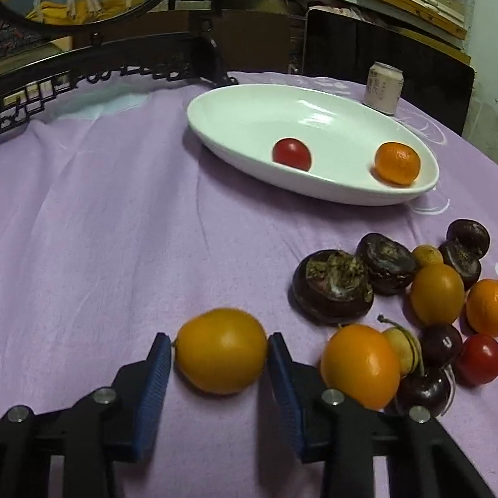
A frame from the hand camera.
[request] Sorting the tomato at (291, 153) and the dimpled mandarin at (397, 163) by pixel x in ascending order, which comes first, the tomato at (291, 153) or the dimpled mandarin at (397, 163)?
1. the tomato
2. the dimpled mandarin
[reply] 1
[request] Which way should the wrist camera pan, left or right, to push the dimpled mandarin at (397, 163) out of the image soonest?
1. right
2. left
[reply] 2
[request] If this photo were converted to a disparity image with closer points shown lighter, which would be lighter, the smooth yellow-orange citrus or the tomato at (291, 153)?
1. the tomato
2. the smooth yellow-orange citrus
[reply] 2
